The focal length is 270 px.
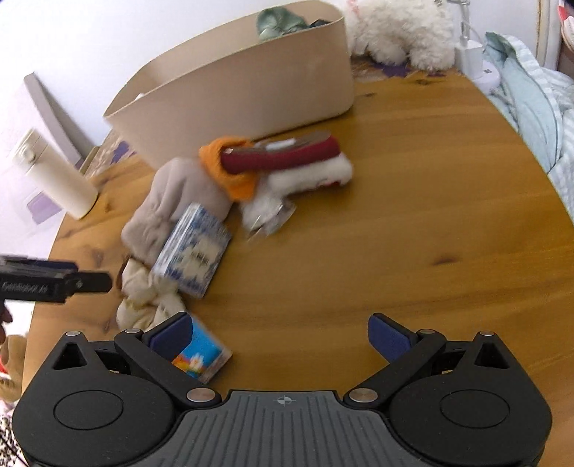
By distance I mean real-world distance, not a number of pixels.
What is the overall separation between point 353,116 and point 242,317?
0.777 feet

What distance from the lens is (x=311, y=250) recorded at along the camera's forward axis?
0.21 meters

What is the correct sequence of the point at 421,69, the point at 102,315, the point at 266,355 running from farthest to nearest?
the point at 421,69, the point at 102,315, the point at 266,355

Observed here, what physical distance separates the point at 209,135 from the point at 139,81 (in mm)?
192

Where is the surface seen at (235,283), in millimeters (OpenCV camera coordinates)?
(-41, 39, 215)

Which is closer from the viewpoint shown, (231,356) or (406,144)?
(231,356)

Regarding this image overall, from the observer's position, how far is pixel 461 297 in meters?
0.16

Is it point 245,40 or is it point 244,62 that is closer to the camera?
point 244,62

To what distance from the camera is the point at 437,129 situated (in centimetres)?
24.5

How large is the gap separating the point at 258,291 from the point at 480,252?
0.18m

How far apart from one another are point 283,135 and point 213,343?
0.746ft

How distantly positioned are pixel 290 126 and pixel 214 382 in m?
0.26

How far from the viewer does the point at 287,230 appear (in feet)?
0.74

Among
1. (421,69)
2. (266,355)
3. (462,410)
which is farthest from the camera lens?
(421,69)

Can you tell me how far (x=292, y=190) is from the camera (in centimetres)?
22.9

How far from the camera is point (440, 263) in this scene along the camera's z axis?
17.8cm

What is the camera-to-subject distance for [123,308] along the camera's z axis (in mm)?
193

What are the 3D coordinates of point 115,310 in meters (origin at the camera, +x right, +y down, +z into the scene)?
(-0.174, 0.077, 0.232)

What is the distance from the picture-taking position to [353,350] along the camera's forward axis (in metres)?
0.17

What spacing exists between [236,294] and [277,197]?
88 mm

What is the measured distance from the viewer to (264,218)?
0.23 m

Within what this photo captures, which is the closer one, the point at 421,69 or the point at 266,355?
the point at 266,355

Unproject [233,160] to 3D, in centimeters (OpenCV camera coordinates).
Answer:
(-4.3, -5.9, 21.3)
